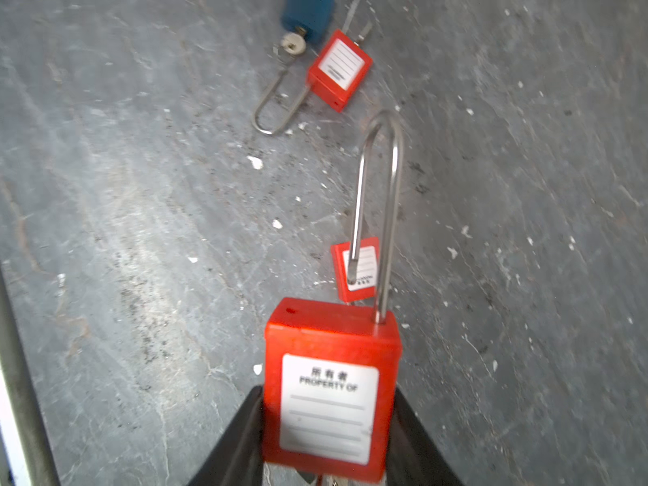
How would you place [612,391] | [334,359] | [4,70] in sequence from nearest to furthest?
[334,359] → [4,70] → [612,391]

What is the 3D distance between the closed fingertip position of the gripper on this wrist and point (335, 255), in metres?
0.137

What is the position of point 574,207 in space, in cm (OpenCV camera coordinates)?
(26.9, -3.5, 29.3)

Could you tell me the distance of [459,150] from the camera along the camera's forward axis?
269 millimetres

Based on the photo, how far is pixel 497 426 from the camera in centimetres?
26.4

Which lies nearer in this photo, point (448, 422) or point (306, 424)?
point (306, 424)

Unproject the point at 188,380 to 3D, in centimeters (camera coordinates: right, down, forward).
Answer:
(-10.6, 10.1, 21.3)

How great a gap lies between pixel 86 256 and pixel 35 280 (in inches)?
1.41

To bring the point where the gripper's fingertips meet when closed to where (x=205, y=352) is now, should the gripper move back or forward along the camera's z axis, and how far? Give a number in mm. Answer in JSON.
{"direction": "forward", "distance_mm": 123}

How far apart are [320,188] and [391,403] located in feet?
0.609

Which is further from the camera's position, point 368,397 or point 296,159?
point 296,159

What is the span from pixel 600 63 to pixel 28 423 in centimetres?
61.9

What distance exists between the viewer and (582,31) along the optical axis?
1.001 ft

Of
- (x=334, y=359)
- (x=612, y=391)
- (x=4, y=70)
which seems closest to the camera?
(x=334, y=359)

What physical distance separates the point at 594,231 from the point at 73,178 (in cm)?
49.2

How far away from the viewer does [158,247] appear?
0.702 feet

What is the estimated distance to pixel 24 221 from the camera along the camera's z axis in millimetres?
198

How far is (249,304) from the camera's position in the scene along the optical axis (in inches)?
8.85

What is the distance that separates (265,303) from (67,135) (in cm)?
19.1

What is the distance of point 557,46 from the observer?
298mm

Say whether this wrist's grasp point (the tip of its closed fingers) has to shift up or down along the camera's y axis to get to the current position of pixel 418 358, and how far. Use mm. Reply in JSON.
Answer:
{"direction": "down", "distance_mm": 49}

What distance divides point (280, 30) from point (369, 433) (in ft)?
0.926

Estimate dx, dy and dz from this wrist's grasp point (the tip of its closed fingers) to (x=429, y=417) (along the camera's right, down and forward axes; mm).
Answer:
(98, 100, 157)

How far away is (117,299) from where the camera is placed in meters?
0.207

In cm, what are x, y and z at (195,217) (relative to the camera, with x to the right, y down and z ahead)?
(-10.4, -1.9, 22.0)

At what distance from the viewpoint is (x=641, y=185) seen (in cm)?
31.2

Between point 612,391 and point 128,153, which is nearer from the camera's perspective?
point 128,153
